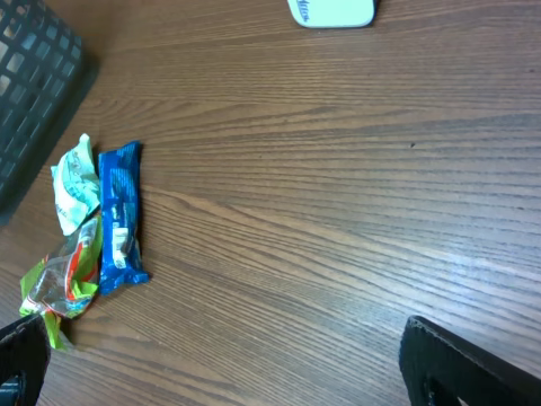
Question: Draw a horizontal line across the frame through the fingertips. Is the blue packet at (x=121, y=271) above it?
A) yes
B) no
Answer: A

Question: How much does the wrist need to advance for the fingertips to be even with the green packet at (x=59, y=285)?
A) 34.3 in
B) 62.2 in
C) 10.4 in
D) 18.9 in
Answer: C

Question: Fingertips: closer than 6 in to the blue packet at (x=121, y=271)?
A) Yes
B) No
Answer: B

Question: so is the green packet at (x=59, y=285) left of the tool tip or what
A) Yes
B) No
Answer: A

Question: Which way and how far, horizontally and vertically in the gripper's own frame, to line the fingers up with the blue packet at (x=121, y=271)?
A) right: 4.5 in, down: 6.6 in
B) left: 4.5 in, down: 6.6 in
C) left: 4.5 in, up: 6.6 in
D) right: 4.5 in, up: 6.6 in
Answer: B

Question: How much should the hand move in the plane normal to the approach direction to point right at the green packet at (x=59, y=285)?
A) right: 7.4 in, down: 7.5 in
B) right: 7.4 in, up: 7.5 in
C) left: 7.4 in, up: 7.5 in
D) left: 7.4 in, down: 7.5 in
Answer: D

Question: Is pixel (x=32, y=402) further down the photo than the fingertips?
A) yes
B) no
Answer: A

